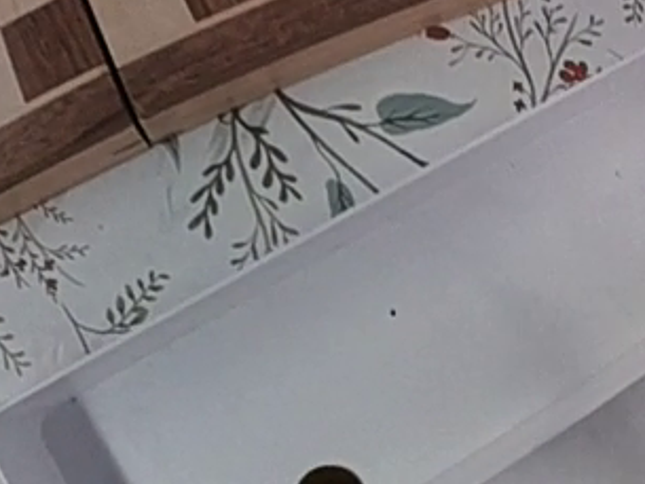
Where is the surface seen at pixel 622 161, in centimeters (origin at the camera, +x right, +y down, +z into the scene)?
(10.1, -2.8, 22.9)

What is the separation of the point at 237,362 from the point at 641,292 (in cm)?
13.2

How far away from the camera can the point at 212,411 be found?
0.694ft

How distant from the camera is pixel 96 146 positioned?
0.21m

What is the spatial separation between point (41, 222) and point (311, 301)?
9.2 cm

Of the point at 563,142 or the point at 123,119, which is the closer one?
the point at 123,119

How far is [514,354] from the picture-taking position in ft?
0.71

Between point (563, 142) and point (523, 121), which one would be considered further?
point (563, 142)

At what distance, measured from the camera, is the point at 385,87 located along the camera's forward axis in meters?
0.23

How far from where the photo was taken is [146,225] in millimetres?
224

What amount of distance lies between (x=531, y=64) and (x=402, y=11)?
53 mm

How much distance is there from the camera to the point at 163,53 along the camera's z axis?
208 millimetres

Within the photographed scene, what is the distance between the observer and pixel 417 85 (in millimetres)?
235

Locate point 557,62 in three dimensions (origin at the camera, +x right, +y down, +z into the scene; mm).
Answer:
(82, -63, 238)

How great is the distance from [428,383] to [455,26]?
4.78 inches

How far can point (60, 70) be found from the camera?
0.679 feet

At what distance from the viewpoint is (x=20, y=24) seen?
0.690 feet

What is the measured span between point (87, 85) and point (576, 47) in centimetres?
16.5

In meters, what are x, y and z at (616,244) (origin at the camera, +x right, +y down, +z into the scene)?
(0.096, 0.000, 0.224)
